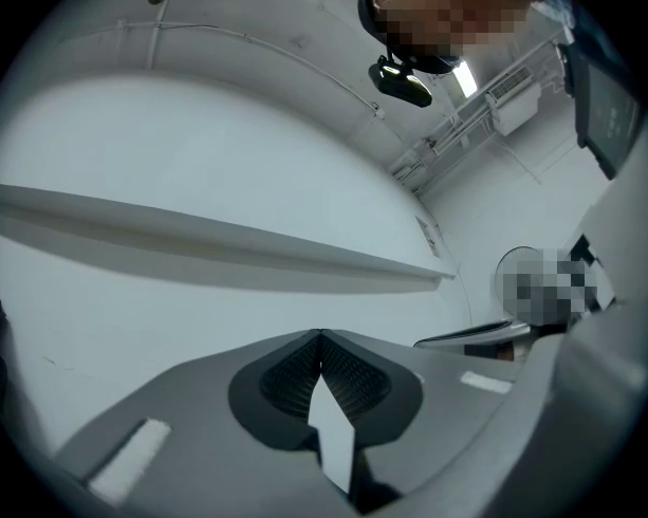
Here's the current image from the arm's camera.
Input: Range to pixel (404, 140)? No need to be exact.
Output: Approx. 1894 mm.
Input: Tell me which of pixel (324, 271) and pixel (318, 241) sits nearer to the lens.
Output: Pixel (318, 241).
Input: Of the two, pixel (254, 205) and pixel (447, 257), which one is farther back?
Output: Pixel (447, 257).
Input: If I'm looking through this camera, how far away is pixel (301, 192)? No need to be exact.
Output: Approx. 718 mm.
